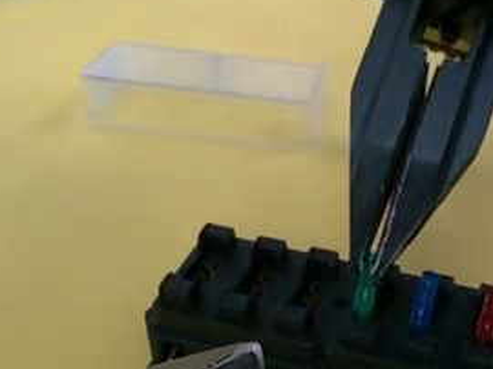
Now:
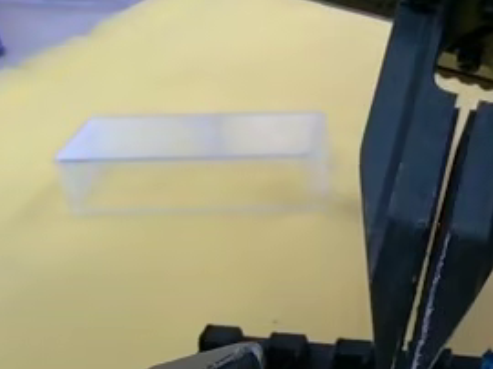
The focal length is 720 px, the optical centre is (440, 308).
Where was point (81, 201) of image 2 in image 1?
[98, 114]
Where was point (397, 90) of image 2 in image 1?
[383, 54]
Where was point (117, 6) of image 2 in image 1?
out of view
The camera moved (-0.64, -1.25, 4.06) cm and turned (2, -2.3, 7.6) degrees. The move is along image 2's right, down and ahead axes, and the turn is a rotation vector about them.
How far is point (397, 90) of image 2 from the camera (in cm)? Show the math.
In image 1: (383, 54)
Lens distortion: small
Corrected for the turn = (383, 54) rotated by (-2, 2.3, -7.6) degrees = (381, 90)
Shift in x = 381 − 397 = -16 px
Pixels from centre = 381 − 440 = -59 px
Depth = (focal length × move right − pixels from centre × move ahead) / shift = (720 × (-0.64) − (-59) × 4.06) / (-16) = (-460.8 − (-239.54)) / (-16) = -221.26 / (-16) = 13.8 cm
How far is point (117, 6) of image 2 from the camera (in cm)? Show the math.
In image 1: out of view, so can't triangulate
Depth ≈ 51.7 cm
